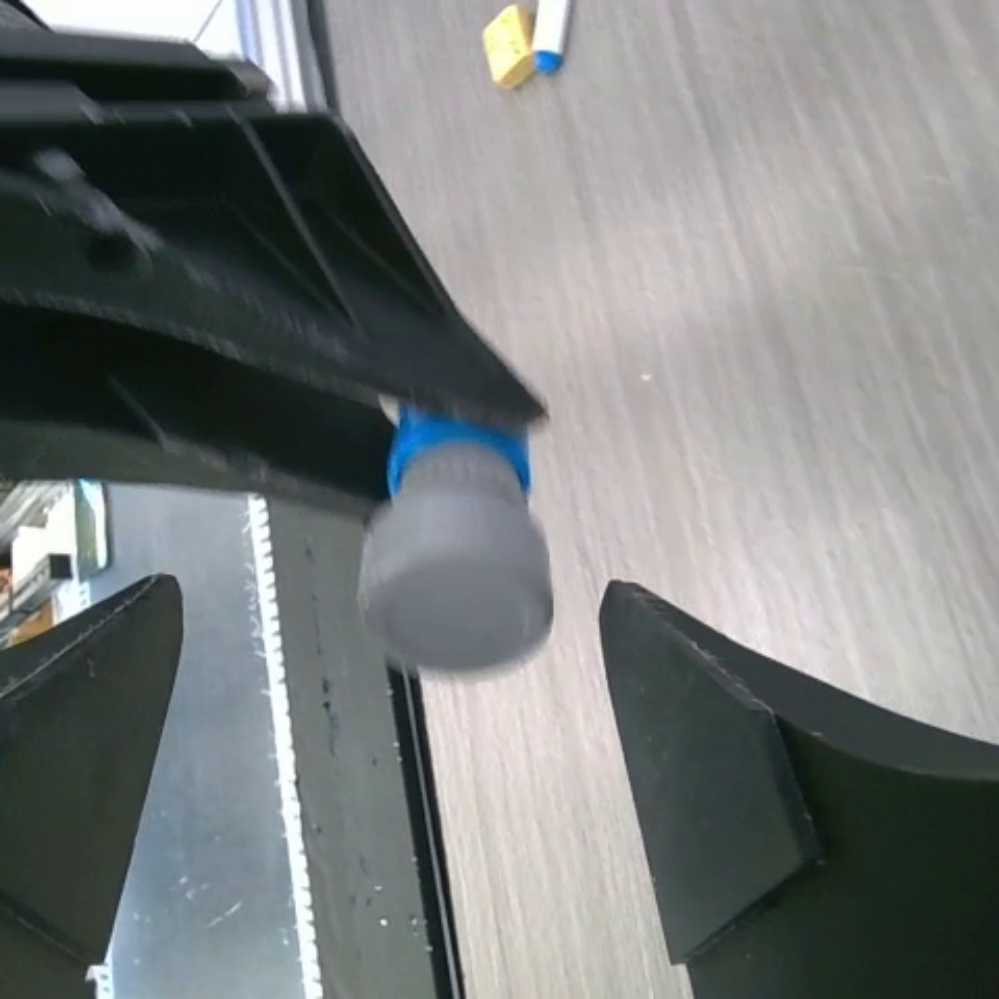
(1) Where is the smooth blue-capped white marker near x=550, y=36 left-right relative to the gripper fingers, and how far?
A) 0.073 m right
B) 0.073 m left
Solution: A
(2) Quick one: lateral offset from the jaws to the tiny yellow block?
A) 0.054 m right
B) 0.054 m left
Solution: A
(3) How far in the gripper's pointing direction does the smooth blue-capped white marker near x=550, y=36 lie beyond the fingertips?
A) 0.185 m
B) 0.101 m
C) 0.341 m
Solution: C
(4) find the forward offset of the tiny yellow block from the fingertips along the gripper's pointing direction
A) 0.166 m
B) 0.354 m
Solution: B
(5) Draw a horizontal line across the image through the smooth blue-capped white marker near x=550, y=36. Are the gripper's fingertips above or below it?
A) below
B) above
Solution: A
